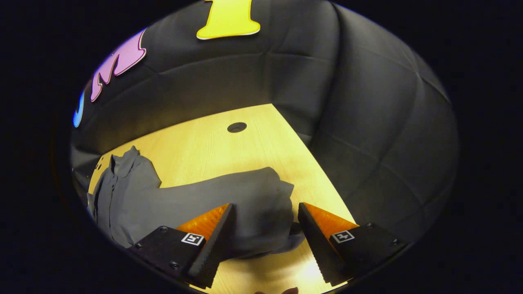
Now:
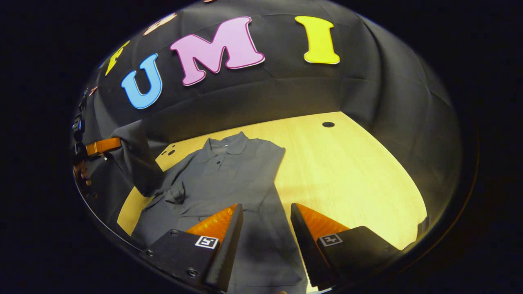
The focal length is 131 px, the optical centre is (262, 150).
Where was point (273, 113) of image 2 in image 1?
[167, 117]
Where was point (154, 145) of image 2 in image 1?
[93, 160]
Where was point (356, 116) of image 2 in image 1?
[295, 109]
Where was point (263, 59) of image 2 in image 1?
[144, 54]
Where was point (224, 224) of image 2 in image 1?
on the gripper
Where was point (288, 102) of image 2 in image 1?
[179, 100]
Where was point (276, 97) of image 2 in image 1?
[163, 96]
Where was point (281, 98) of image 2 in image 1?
[169, 96]
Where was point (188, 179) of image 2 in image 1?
[103, 203]
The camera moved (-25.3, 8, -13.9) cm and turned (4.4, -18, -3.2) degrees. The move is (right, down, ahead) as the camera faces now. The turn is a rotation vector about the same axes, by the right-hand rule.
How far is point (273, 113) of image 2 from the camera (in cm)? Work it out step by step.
In image 1: (167, 117)
Lens distortion: too large to triangulate
Estimated depth ≈ 59.6 cm
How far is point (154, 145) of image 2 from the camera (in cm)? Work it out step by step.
In image 1: (93, 160)
Lens distortion: too large to triangulate
Estimated depth ≈ 66.8 cm
